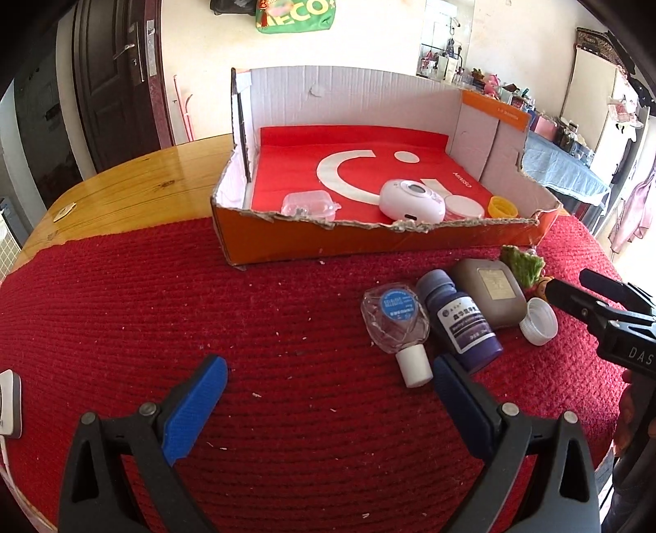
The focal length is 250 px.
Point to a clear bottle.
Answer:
(396, 324)

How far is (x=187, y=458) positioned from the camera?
8.3 centimetres

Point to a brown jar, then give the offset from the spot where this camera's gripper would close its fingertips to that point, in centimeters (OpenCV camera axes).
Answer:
[490, 292], offset (9.6, -3.0, -0.4)

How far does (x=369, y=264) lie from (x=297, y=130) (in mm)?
214

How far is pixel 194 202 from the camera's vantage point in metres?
0.212

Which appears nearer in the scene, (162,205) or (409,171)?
(162,205)

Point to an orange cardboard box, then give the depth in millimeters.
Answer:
(369, 239), 138 millimeters

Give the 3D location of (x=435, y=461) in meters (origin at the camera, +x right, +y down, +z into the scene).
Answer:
(0.049, 0.082, 0.088)

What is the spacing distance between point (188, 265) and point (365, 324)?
0.406 feet

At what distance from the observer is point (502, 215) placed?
0.182 m

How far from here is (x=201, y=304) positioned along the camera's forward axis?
0.136m

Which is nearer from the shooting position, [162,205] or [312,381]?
[312,381]

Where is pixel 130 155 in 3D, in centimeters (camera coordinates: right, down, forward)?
(-85.0, -55.3, 71.9)

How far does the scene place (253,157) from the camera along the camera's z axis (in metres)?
0.242

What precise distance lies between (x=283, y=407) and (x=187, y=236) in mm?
149

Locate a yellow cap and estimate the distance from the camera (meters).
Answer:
(503, 206), 0.198 meters

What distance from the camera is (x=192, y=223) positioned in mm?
184

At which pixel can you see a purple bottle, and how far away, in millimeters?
[461,322], 107 millimeters

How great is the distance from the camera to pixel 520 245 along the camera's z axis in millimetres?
185

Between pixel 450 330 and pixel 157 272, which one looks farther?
pixel 157 272

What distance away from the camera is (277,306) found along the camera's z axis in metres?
0.139

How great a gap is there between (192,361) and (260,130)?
26.8 cm

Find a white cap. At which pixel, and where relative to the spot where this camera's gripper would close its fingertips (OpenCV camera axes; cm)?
(538, 320), offset (14.1, -1.1, -0.7)
